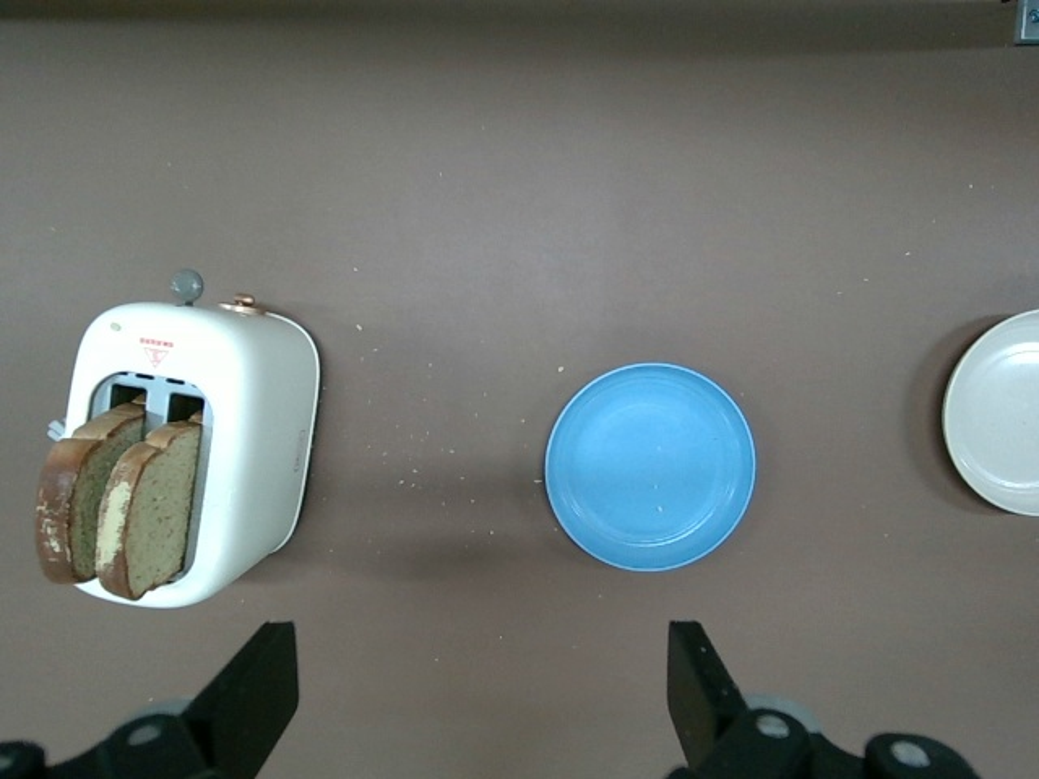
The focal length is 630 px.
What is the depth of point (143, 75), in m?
0.58
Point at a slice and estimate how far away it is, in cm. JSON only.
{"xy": [81, 461], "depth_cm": 38.1}
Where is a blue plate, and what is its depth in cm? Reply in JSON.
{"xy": [651, 447], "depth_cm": 60.6}
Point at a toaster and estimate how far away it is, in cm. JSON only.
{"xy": [239, 364], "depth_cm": 44.5}
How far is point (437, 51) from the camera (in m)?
0.58
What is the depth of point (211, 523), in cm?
44.9
